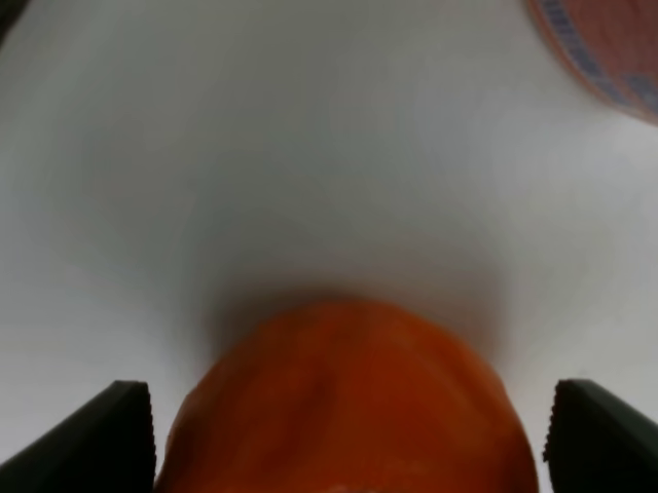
For this image, determine the depth of the point at 118,280. In millimeters, please.
Answer: 138 millimetres
Let me know the depth of the point at 177,171. In millimeters, please.
Answer: 129 millimetres
Given the point at 504,62 and the point at 30,338, return the one farther from the camera.
Answer: the point at 30,338
Could you estimate how far the point at 167,99 is from the camera (millimeters)?
Answer: 124 millimetres
Measure the point at 118,280 to the point at 539,72, straight line. In millimeters, please.
Answer: 97 millimetres
